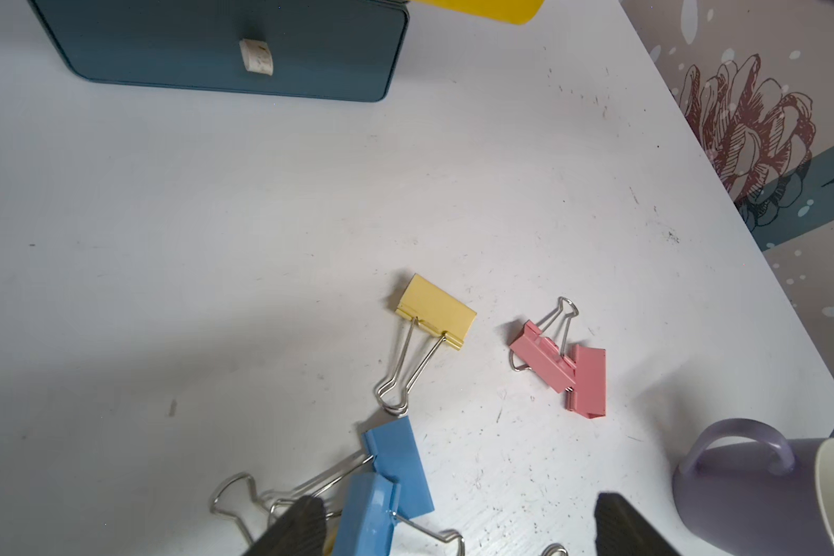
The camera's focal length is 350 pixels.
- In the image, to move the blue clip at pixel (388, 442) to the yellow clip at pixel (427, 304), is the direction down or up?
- up
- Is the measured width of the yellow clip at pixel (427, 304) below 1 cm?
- no
